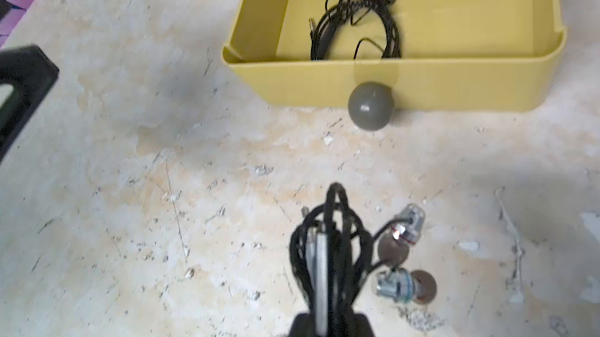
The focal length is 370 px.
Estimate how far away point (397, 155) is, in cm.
24.1
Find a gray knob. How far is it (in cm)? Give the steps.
Location: (371, 103)
Edge pixels: (347, 106), (393, 106)
Span in the image = 393 - 347 = 46 px
Physical span ≈ 2.7 cm
Distance from the camera = focal length · physical span / span in the image = 370 · 2.7 / 46 = 21.7 cm
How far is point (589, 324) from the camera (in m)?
0.176
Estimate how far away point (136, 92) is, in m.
0.353
